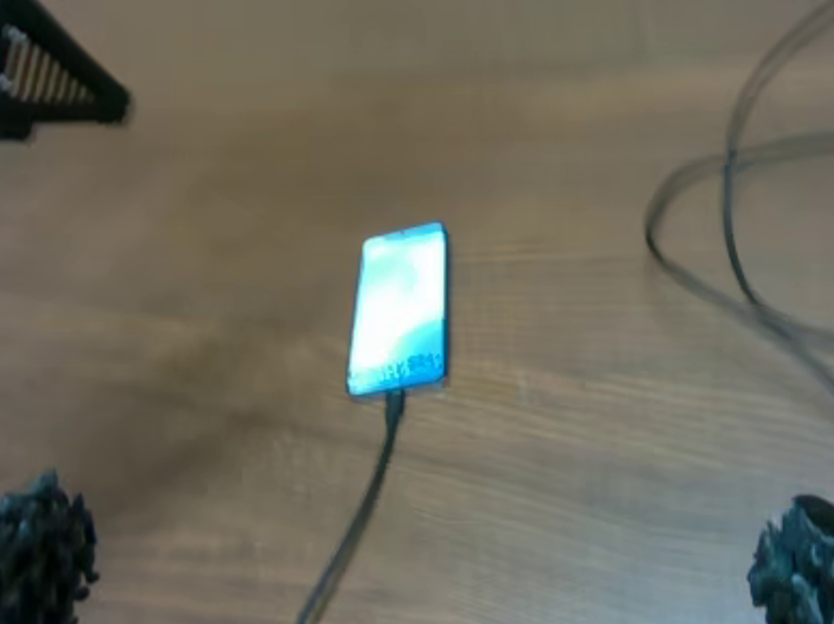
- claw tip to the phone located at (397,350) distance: 0.415 metres
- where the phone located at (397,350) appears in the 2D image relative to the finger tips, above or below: above
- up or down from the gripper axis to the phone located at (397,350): down
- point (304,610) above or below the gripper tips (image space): below
